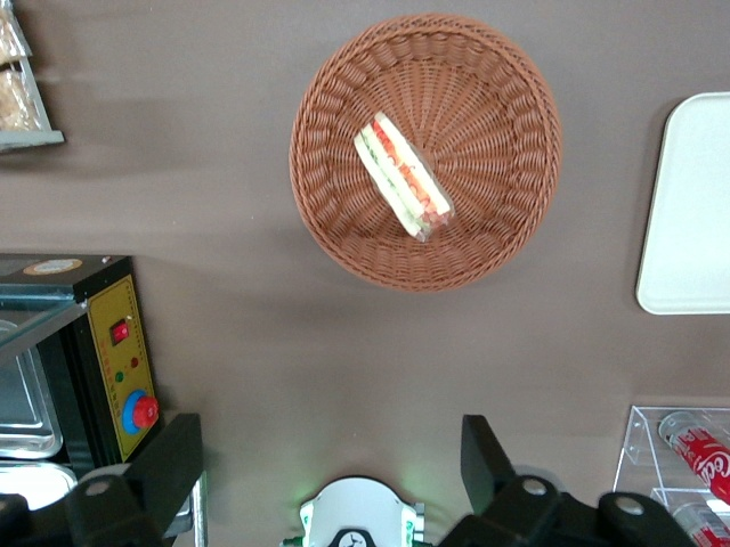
Input: Relative to the gripper, how far over to the left or right is the reddish-brown woven basket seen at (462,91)? [inches] Reply in plain English.
Output: For the reddish-brown woven basket: 4.7 inches to the right.
Input: Vertically, in the tool's frame, how far is it from the tool tip's line to the reddish-brown woven basket? [inches] Reply in plain English.
Output: It's 8.0 inches up.
Input: Quick check: fingertips to the reddish-brown woven basket, along the approach axis, how far? [inches] Reply in plain English.
Output: It's 14.4 inches.
